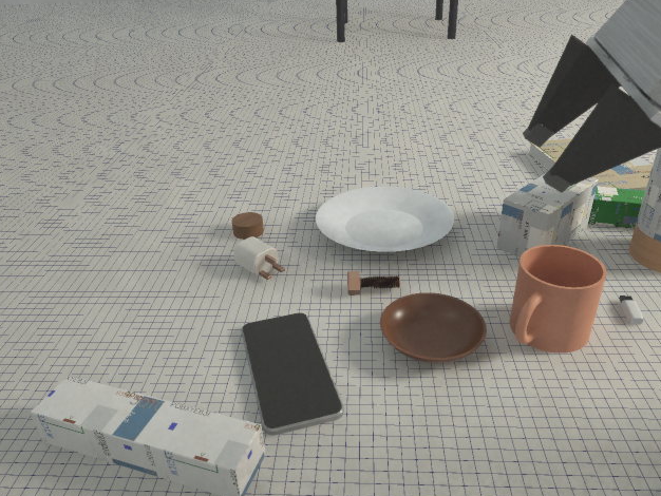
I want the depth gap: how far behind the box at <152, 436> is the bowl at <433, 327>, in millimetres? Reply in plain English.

Something like 153 millimeters.

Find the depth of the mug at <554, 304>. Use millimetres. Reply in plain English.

I'd estimate 528 millimeters.

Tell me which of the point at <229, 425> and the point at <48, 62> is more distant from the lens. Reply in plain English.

The point at <48, 62> is further away.

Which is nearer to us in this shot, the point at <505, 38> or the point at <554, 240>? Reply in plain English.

The point at <554, 240>.

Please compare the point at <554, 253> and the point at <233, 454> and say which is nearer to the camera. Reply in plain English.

The point at <233, 454> is nearer.

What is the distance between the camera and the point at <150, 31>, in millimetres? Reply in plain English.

Roughly 2257 millimeters from the viewpoint.

